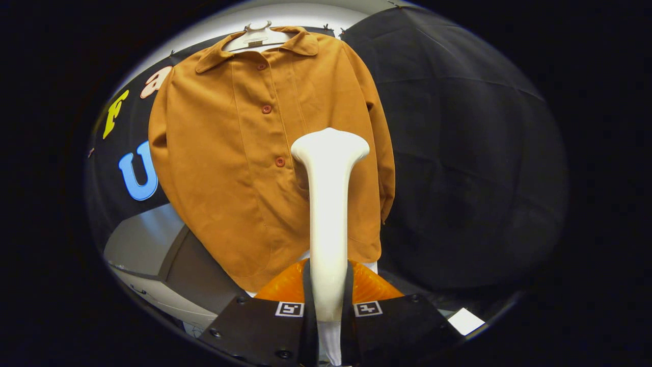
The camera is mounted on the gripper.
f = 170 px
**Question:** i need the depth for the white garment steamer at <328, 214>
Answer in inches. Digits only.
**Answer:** 5.1

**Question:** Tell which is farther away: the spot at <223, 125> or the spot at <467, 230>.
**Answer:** spot at <467, 230>

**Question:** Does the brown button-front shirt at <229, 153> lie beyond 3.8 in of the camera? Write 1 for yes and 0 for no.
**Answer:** 1

